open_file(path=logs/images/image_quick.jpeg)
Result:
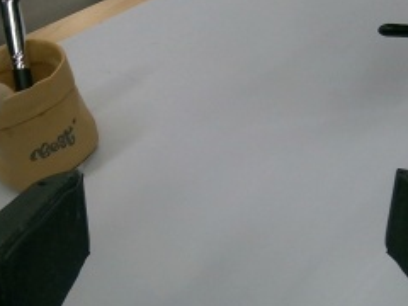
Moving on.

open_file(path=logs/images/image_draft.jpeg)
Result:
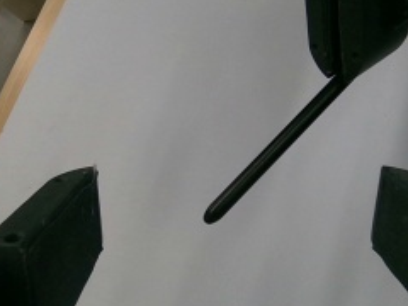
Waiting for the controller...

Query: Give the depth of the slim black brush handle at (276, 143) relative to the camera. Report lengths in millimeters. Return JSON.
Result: {"answer_mm": 121}
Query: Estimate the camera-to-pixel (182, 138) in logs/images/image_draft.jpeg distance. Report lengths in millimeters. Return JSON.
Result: {"answer_mm": 273}
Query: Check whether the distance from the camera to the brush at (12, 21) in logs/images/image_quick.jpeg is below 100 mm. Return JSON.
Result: {"answer": false}
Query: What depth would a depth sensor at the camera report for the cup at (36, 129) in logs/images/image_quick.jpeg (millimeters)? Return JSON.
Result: {"answer_mm": 236}
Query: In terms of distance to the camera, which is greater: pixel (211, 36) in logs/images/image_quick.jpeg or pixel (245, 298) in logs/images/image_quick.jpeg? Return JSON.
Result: {"answer": "pixel (211, 36) in logs/images/image_quick.jpeg"}
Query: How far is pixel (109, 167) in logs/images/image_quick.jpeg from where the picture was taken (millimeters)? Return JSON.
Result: {"answer_mm": 276}
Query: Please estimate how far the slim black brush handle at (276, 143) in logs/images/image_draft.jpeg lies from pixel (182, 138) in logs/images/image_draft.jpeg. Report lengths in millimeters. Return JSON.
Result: {"answer_mm": 157}
